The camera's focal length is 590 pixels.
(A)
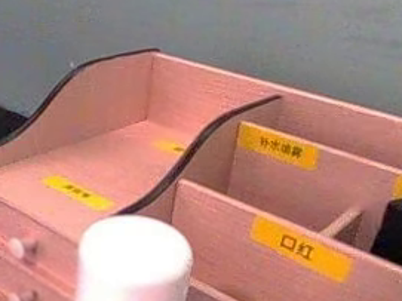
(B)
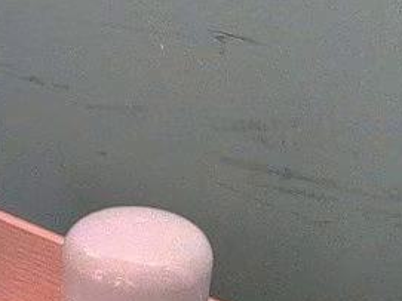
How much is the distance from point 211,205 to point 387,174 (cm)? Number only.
9.0
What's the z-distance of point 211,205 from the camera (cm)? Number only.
31.8
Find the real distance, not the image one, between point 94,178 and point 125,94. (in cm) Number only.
5.9
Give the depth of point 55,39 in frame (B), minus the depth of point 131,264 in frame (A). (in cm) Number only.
16.7
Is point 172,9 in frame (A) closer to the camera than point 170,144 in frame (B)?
no
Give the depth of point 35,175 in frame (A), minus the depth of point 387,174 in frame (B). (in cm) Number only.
7.8
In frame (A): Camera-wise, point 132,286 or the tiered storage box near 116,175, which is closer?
point 132,286
